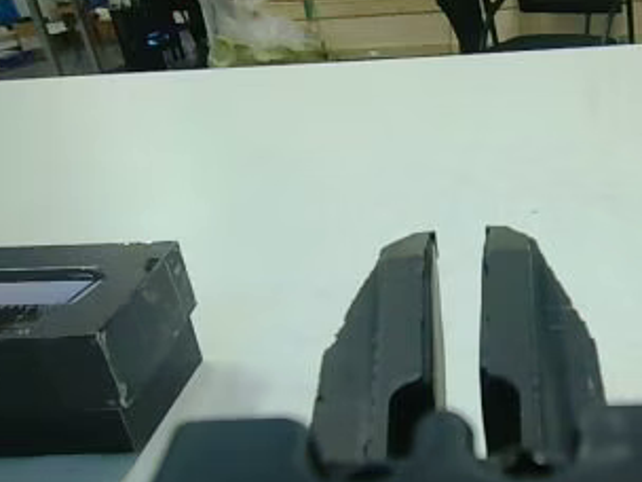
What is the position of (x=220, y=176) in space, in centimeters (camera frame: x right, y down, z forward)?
(-6.2, -4.0, 42.5)

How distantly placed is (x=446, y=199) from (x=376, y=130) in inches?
5.89

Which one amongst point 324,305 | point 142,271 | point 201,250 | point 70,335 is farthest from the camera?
point 201,250

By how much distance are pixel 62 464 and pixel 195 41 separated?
4.891 m

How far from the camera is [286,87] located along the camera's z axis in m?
0.636

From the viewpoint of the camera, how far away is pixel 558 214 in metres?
0.297

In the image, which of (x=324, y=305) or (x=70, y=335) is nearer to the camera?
(x=70, y=335)

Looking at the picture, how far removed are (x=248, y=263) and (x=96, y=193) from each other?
164mm

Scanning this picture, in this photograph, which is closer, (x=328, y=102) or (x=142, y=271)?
(x=142, y=271)

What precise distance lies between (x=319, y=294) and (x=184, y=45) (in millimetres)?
4852

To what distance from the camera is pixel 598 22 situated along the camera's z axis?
7.793 feet

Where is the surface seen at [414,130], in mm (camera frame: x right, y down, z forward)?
(68, -81, 458)

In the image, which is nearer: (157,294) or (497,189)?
(157,294)

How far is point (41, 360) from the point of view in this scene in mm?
190

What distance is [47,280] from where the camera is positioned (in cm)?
21.5

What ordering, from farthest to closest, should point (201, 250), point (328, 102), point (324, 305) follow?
point (328, 102), point (201, 250), point (324, 305)

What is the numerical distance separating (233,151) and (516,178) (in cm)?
21.0

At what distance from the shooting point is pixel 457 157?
0.391 metres

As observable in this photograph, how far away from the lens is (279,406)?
0.688 feet

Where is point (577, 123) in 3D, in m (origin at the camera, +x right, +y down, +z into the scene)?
(0.177, -0.083, 0.416)

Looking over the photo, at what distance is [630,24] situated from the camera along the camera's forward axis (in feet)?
7.055

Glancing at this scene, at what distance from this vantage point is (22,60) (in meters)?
5.813

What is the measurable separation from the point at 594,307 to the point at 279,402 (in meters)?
0.120
